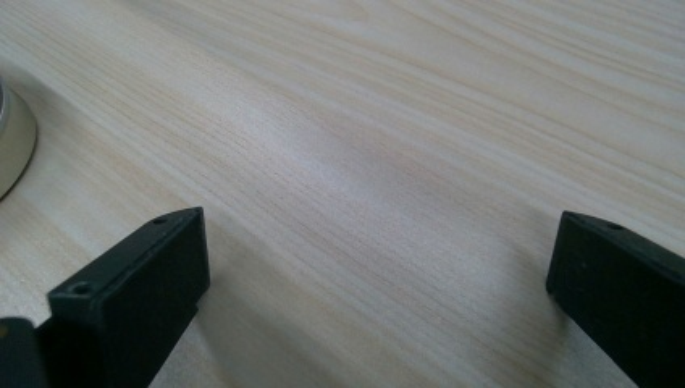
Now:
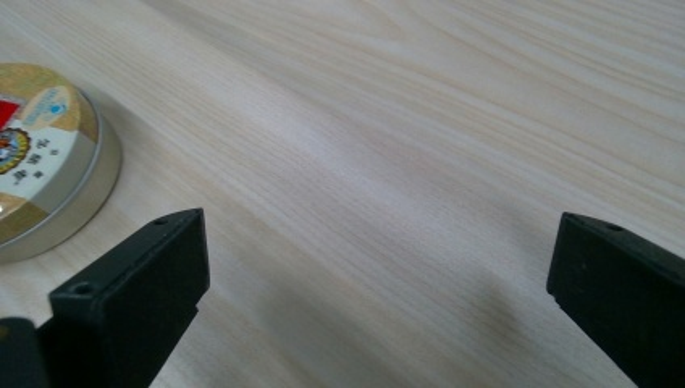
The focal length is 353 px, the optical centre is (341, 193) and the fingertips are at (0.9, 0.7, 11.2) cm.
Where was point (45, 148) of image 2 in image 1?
out of view
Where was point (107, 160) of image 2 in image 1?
[16, 143]
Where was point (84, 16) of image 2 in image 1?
out of view
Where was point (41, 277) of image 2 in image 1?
out of view
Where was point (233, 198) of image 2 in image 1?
[166, 185]
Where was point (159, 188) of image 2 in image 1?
[78, 175]
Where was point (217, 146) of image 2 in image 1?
[152, 129]
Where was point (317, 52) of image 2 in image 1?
[272, 32]
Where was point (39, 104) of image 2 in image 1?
out of view
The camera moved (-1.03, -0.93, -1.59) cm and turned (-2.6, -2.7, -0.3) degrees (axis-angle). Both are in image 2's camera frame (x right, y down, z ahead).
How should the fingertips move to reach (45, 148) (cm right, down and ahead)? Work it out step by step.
Same point in image 1: out of view, so can't triangulate
Estimated depth ≈ 11.1 cm
Right of the camera = (x - centre x) × depth / focal length = (45 - 341) × 11.1 / 353 = -9.3 cm
Down from the camera = (y - centre y) × depth / focal length = (148 - 193) × 11.1 / 353 = -1.4 cm
Offset = (right, down, depth) - fingertips = (-9.3, -1.4, 11.1) - (0.9, 0.7, 11.2) = (-10.2, -2.1, -0.1) cm
Would closing now pinch that exact spot? no
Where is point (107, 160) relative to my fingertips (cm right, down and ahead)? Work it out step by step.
Same point in image 1: (16, 143)
Lens distortion: small
With the camera's turn undone = (16, 143) rotated by (2.6, 2.7, 0.3) degrees = (44, 127)
Parallax in x = 44 - 107 = -63 px
Pixels from centre = 44 - 341 = -297 px
Depth = (focal length × move right - pixels from centre × move ahead) / parallax = (353 × (-1.03) - (-297) × (-1.59)) / (-63) = (-363.59 - 472.23) / (-63) = -835.82 / (-63) = 13.3 cm
Right of the camera = (x - centre x) × depth / focal length = (107 - 341) × 13.3 / 353 = -8.8 cm
Down from the camera = (y - centre y) × depth / focal length = (160 - 193) × 13.3 / 353 = -1.2 cm
Offset = (right, down, depth) - fingertips = (-8.8, -1.2, 13.3) - (0.9, 0.7, 11.2) = (-9.7, -1.9, 2.1) cm
Would closing now pinch that exact spot? no
